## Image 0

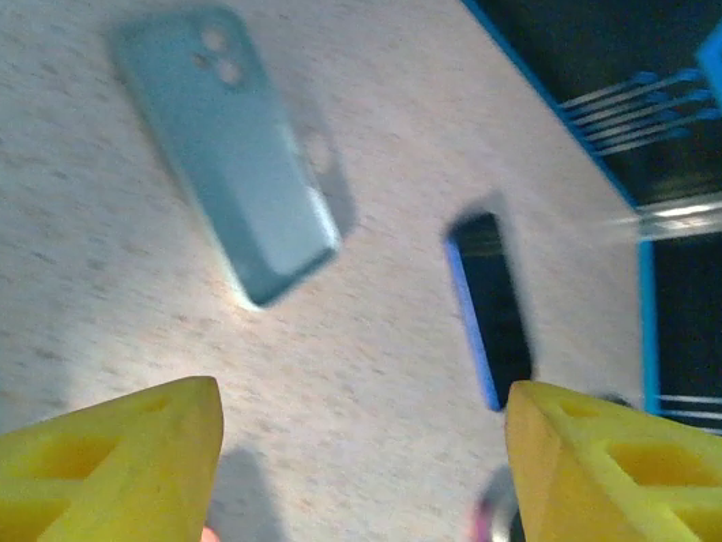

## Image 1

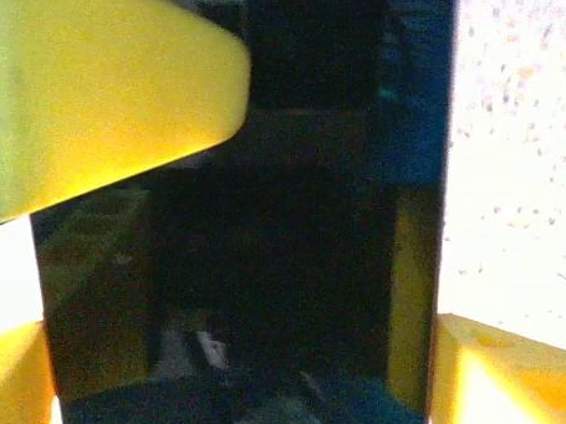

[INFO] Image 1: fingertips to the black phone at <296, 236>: 3cm
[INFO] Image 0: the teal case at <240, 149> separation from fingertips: 21cm
